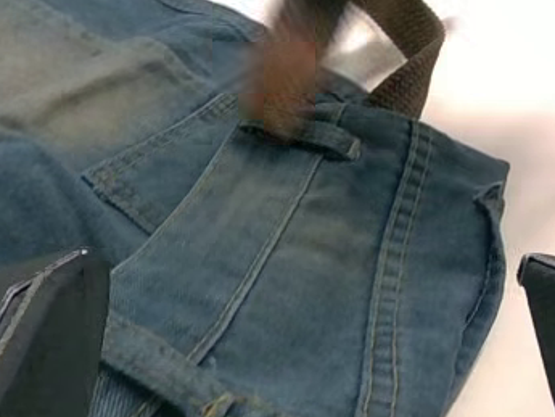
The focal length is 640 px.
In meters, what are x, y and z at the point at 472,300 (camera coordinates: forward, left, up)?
(0.240, -0.074, -0.035)

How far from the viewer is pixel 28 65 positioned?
0.968 feet

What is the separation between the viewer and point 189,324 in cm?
19.4

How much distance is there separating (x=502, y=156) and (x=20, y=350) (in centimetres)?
32.7

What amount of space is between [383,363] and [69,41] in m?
0.223

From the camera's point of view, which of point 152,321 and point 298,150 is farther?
point 298,150

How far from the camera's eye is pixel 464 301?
0.776 ft

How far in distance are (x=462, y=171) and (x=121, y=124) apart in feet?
0.508

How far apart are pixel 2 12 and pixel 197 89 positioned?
0.362ft

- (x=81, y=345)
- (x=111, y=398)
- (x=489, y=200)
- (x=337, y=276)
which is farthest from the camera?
(x=489, y=200)

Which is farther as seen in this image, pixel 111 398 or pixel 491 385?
pixel 491 385

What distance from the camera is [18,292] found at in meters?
0.074

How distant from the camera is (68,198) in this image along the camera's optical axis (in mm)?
225

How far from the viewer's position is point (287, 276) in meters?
0.219

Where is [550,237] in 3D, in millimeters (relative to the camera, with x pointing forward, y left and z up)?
(308, -132, -14)

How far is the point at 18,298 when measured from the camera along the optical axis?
7.2cm

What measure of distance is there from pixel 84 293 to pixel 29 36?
26.1 centimetres

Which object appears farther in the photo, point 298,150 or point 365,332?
point 298,150

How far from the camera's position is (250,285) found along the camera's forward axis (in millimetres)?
211

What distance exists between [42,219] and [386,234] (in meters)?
0.129

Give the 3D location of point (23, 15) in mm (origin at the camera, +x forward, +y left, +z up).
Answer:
(326, 129, 97)

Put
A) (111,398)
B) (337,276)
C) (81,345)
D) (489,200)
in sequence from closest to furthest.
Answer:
(81,345)
(111,398)
(337,276)
(489,200)

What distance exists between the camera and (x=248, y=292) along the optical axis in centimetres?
20.9
